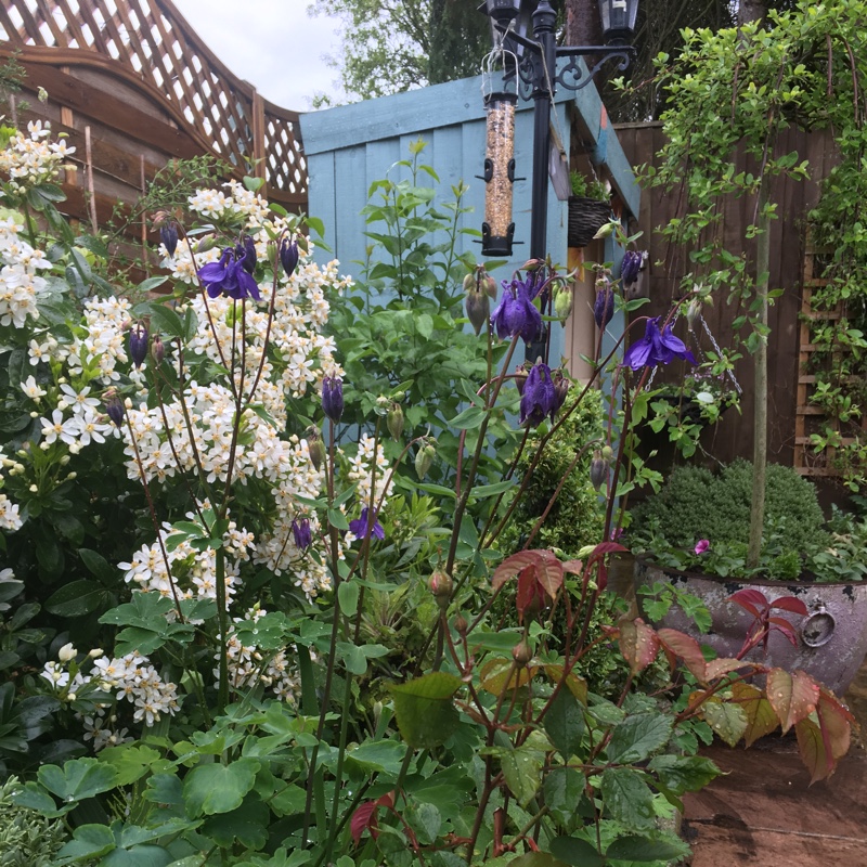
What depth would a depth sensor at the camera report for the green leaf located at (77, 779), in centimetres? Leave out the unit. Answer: 93.2
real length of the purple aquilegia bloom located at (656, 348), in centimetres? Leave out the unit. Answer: 5.6
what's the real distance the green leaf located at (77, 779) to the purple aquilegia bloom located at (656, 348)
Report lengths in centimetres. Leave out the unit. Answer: 62.9
